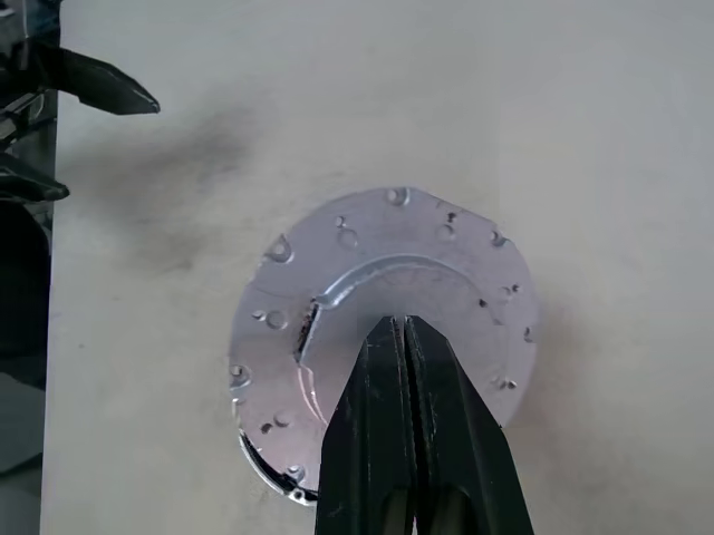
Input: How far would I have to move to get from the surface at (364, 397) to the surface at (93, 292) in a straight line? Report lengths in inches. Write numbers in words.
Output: nine inches
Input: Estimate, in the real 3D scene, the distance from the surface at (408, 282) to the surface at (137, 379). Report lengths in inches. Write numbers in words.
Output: six inches
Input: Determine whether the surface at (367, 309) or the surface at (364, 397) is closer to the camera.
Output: the surface at (364, 397)
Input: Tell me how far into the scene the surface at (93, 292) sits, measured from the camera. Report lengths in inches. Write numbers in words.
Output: ten inches
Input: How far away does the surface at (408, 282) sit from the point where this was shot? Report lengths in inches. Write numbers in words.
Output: four inches
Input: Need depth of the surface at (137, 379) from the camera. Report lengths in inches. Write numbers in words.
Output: eight inches
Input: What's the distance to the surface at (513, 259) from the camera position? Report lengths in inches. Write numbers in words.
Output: five inches
